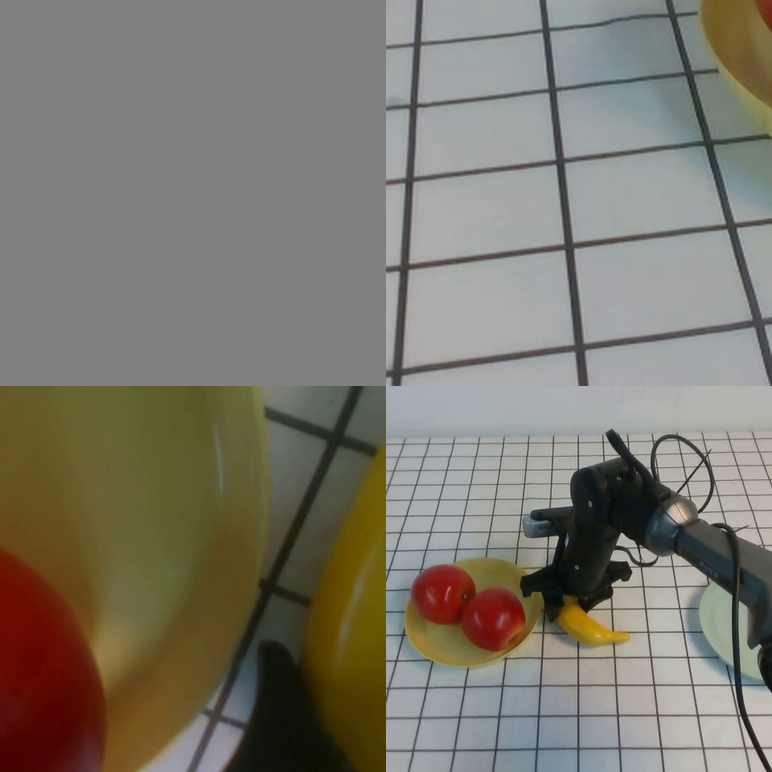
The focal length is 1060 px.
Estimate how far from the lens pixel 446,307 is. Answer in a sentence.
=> The distance from the camera to pixel 446,307 comes out to 29.7 centimeters.
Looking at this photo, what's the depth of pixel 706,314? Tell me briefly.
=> Pixel 706,314 lies at roughly 28.4 centimeters from the camera.
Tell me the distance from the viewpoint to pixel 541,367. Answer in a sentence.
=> In this image, the depth of pixel 541,367 is roughly 27.7 centimeters.
